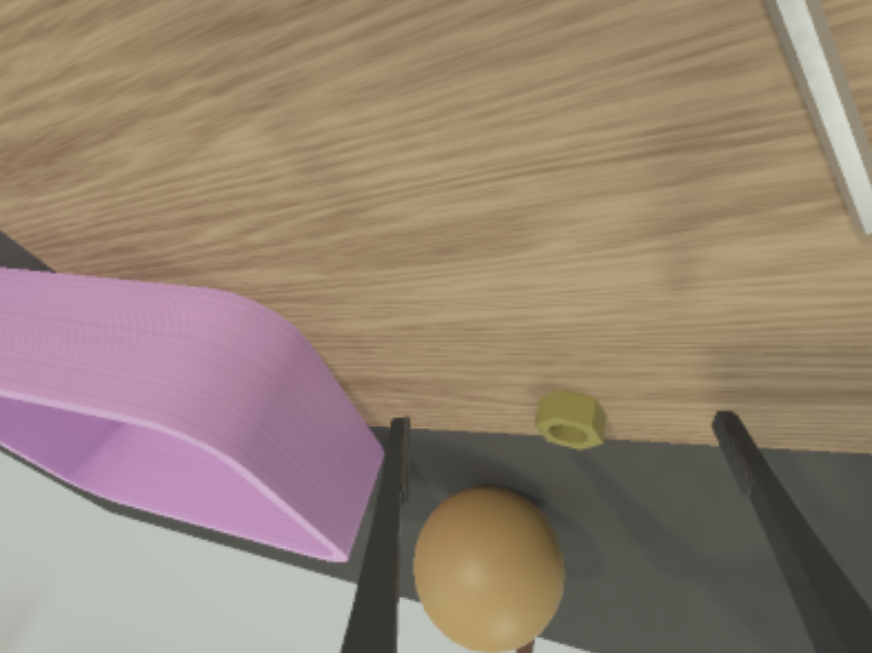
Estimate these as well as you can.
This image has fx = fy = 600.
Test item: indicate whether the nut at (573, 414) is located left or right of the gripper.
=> right
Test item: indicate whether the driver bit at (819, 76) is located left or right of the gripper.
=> right
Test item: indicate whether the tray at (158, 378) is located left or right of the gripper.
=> left
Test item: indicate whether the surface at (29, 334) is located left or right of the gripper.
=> left
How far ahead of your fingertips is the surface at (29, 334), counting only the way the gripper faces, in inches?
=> 2.8 inches
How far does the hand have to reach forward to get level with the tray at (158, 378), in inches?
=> 1.7 inches
